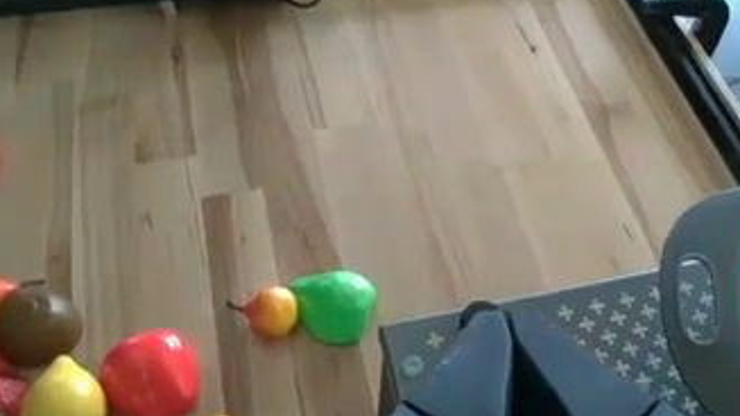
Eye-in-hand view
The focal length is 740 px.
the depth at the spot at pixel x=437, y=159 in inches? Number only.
22.3

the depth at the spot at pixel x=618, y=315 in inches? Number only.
13.3

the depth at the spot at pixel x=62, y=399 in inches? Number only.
16.6

